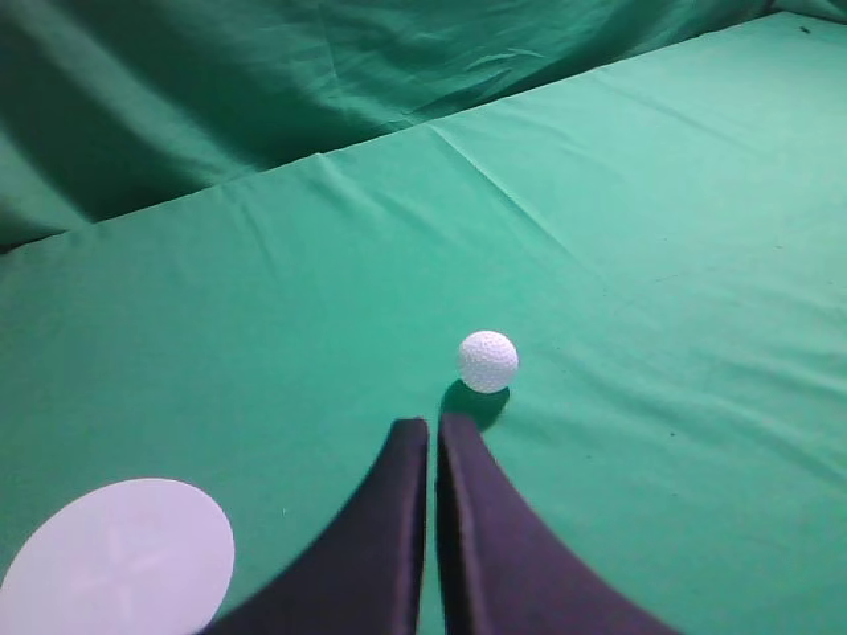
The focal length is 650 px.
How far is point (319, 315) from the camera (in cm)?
51.2
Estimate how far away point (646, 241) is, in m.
0.54
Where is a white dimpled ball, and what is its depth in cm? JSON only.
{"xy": [486, 351], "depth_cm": 40.9}
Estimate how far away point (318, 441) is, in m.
0.42
